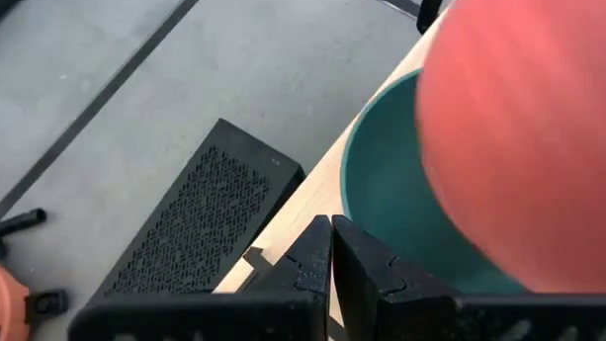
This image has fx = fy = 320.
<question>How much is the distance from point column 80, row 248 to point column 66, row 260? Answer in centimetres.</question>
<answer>7.2</answer>
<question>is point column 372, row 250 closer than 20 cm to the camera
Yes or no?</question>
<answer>Yes.</answer>
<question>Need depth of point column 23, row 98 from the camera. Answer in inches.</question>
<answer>63.3</answer>
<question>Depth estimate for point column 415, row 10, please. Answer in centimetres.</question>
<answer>145.6</answer>
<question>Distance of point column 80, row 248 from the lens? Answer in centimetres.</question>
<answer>131.9</answer>
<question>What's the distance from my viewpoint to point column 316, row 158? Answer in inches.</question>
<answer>51.1</answer>
